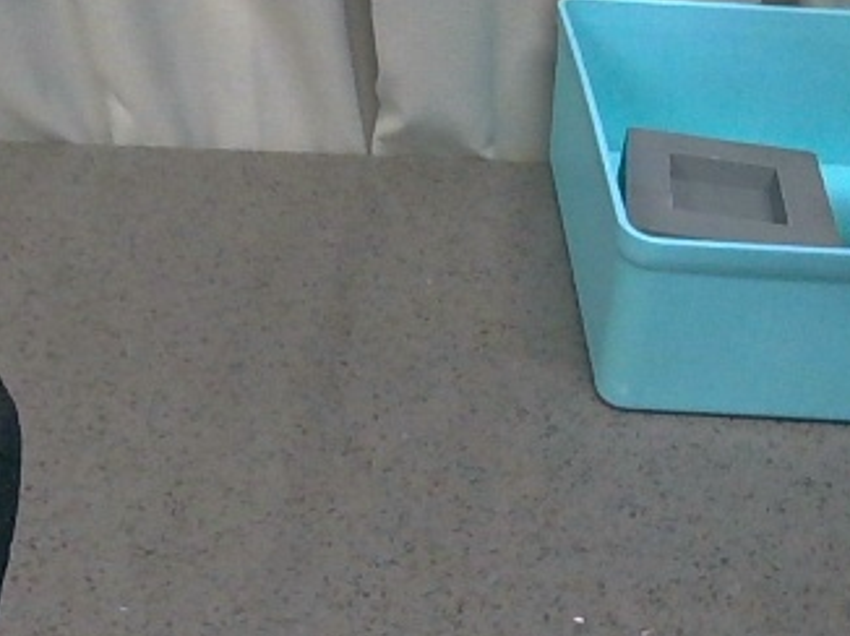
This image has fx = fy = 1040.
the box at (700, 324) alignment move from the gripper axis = 13.8 centimetres to the right; 18.9 centimetres down
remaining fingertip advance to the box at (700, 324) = 26.9 centimetres
